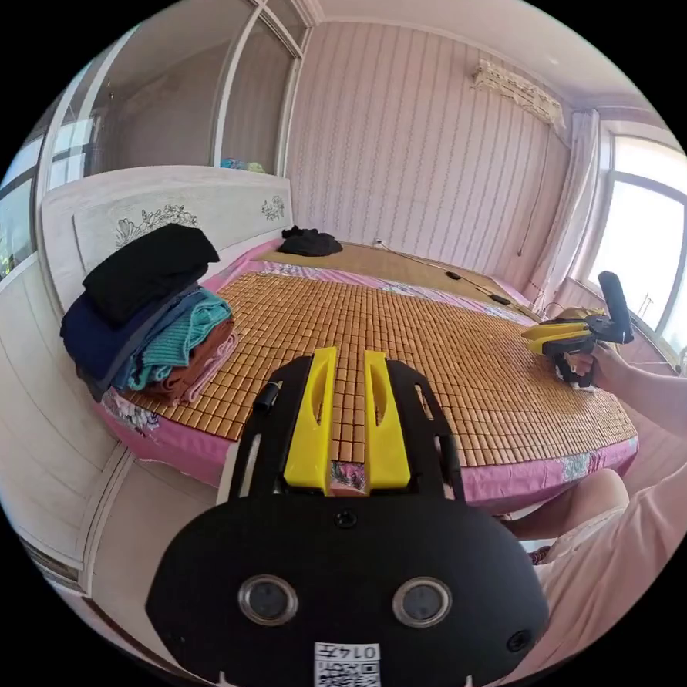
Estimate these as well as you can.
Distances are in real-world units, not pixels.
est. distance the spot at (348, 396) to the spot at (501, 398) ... 0.457 m
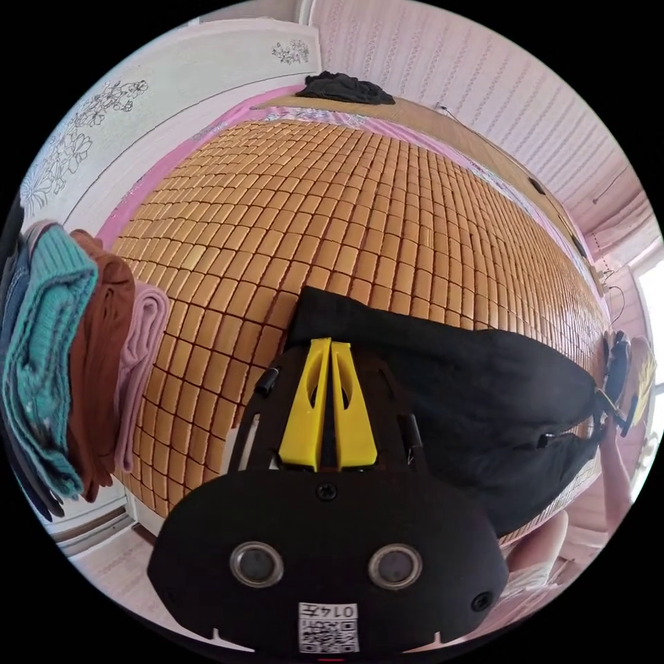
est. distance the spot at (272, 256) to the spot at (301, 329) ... 0.097 m
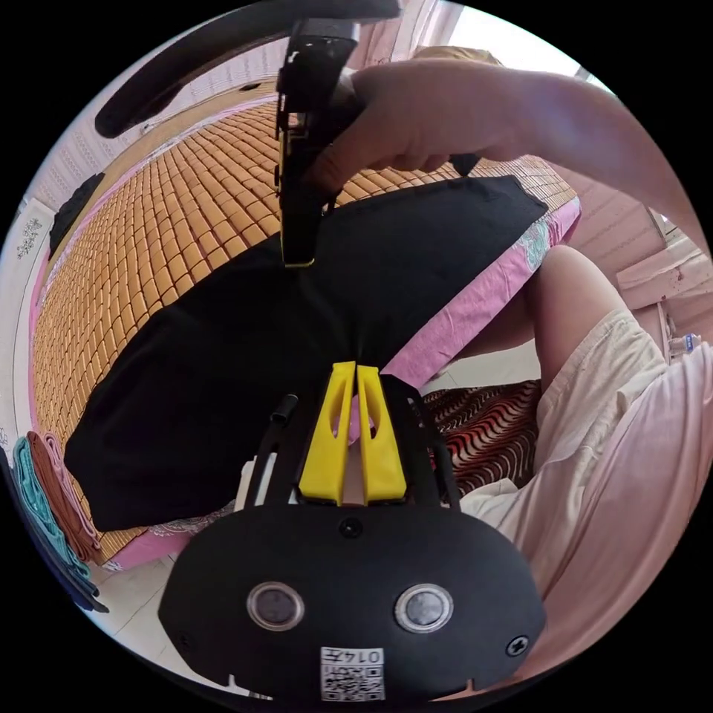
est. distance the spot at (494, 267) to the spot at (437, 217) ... 0.102 m
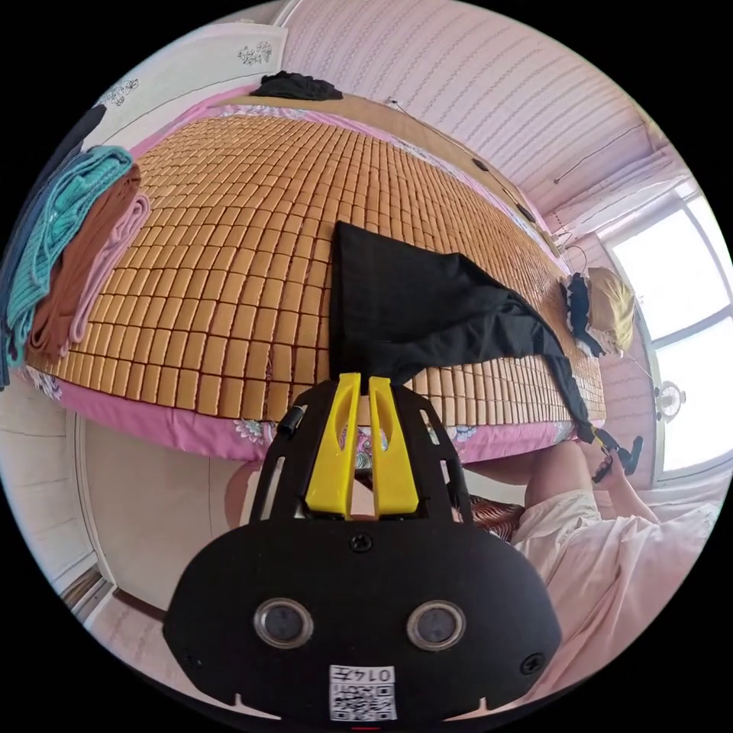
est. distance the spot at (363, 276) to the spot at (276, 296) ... 0.116 m
